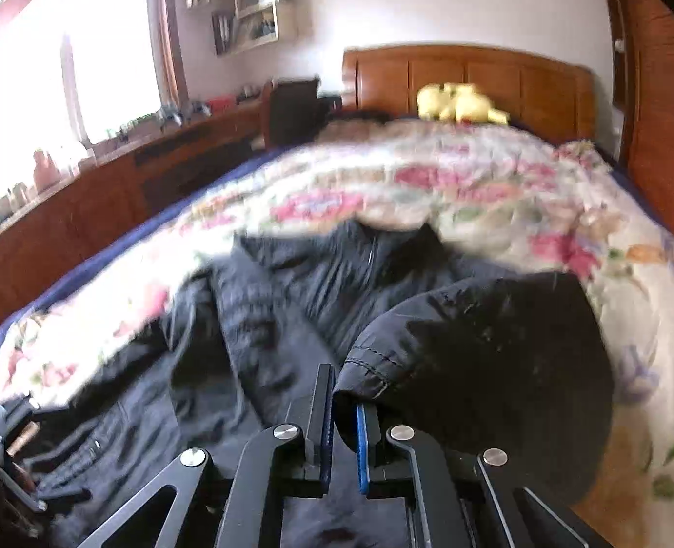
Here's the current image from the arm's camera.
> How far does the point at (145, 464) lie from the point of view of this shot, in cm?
18.9 centimeters
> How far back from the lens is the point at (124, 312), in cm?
41.5 centimeters
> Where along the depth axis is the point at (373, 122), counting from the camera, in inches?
54.8 inches
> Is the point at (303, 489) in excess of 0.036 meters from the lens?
yep
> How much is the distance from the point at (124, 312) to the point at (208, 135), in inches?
52.2 inches
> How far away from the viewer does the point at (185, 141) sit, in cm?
128.9 centimeters
